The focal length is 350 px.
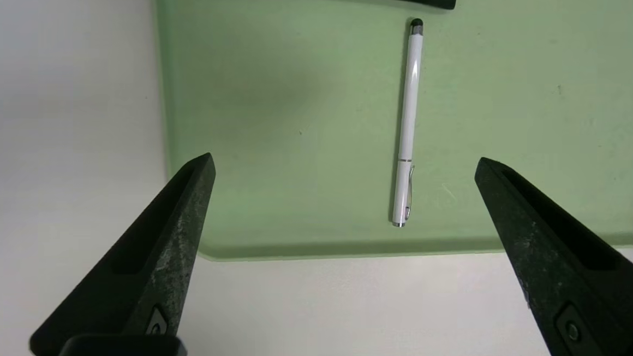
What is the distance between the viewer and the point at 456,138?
0.807 feet

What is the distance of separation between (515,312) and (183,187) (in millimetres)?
276

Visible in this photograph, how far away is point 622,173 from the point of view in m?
0.25

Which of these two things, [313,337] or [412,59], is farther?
[313,337]

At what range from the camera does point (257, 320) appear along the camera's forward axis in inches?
10.42

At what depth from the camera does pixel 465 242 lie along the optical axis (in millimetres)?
259

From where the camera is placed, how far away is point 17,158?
0.24 meters

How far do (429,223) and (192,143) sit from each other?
17.6cm

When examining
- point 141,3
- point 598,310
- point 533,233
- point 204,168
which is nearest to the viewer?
point 598,310

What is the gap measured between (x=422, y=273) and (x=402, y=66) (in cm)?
15.0

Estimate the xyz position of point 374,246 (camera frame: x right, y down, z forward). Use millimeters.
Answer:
(42, 50, 257)

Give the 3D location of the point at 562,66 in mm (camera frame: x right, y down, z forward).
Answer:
(170, -77, 240)

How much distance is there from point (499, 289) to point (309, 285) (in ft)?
0.47

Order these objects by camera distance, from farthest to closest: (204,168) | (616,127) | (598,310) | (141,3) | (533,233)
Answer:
1. (616,127)
2. (141,3)
3. (204,168)
4. (533,233)
5. (598,310)

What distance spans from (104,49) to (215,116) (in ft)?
0.27

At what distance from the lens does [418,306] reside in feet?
0.88

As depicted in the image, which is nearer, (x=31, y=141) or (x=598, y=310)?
(x=598, y=310)

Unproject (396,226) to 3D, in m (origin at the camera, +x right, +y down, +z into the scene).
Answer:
(0.058, 0.035, 0.255)

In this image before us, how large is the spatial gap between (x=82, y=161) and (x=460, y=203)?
26.8 centimetres

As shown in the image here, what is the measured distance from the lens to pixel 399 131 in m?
0.24

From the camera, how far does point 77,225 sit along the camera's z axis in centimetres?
24.8

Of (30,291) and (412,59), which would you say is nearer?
(412,59)

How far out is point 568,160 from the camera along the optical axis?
252 mm
